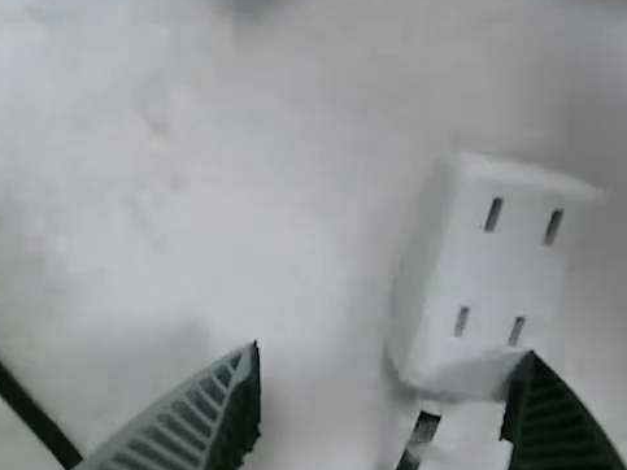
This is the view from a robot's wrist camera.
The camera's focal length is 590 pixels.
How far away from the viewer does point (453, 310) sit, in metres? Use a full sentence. The depth of point (453, 310) is 0.126 metres.
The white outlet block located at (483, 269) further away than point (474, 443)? No.
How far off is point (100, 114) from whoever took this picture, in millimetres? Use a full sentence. The camera is separated from point (100, 114) by 123 millimetres.
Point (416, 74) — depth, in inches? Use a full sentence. Measured from the camera, point (416, 74) is 4.7 inches away.
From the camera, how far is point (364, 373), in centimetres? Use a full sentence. From where the picture was taken, point (364, 373) is about 14.0 centimetres away.
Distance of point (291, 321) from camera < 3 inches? No.
